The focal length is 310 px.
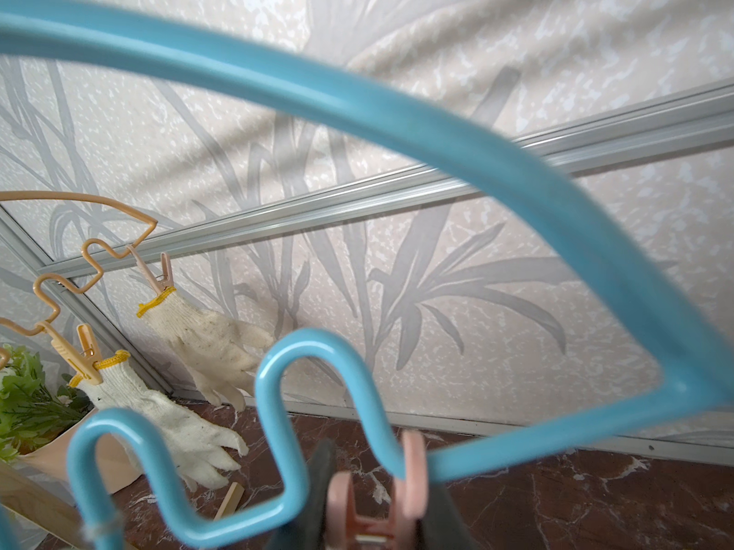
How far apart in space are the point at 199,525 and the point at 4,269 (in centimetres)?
91.1

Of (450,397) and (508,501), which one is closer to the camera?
(508,501)

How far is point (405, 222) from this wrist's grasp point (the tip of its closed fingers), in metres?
0.294

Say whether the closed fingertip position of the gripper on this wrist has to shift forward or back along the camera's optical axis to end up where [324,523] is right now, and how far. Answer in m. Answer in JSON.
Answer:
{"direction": "back", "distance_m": 0.025}

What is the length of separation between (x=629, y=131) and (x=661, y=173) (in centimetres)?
5.7

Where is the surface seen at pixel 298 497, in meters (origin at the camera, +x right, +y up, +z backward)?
(-0.015, -0.045, -0.067)

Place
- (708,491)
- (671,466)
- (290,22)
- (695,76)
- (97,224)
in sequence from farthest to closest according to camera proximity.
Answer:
(97,224)
(671,466)
(708,491)
(290,22)
(695,76)

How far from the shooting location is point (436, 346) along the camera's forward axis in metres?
0.461

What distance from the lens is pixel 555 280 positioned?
345 mm

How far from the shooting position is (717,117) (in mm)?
215

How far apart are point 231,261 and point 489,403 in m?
0.464

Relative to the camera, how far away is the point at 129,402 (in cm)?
32.2

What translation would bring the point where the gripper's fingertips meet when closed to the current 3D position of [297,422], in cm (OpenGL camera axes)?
(-14.0, -22.3, -52.0)

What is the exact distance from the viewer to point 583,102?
0.251m

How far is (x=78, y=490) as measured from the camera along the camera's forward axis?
0.078m

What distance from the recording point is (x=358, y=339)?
51.1 cm

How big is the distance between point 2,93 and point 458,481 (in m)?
0.843

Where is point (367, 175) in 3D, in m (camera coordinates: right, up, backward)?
(0.000, 0.104, -0.347)

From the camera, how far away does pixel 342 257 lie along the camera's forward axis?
0.425 m

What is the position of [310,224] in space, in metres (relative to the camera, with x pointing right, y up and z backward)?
(-0.069, 0.057, -0.376)

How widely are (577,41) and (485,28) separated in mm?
68

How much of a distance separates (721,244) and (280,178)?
0.445m

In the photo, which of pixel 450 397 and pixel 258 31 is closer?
pixel 258 31

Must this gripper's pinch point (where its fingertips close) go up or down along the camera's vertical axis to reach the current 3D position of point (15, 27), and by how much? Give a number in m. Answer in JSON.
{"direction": "up", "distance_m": 0.084}

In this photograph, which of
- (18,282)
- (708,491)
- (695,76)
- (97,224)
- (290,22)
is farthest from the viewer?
(18,282)

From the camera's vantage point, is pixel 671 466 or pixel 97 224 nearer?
pixel 671 466

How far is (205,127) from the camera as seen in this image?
1.247 ft
